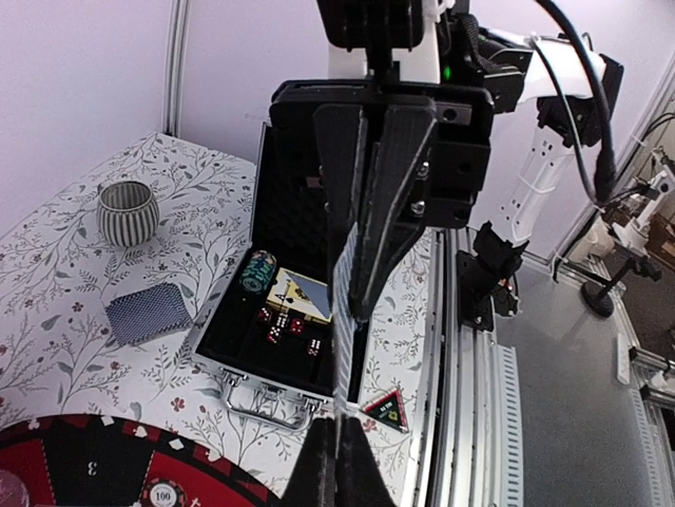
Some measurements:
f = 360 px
Q1. Out of the ribbed grey cup at [128, 211] and the card at [345, 306], which is closer in?
A1. the card

Q2. is pixel [170, 24] closer than 1000 millimeters to the camera
Yes or no?
A2. yes

Q3. Under 200 millimeters from the camera, pixel [194, 243]? Yes or no?
A3. no

Q4. What's the distance to pixel [618, 239] from the camera position in mm?
A4. about 1081 millimeters

